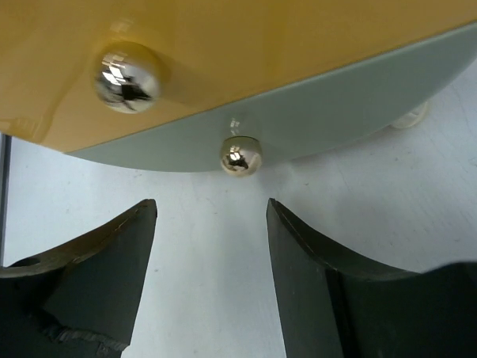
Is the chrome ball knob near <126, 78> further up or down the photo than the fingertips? The chrome ball knob near <126, 78> is further up in the photo.
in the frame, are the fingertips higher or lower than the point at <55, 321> In the frame, the fingertips appear higher than the point at <55, 321>.
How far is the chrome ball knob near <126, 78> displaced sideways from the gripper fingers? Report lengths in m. 0.024 meters left, roughly.
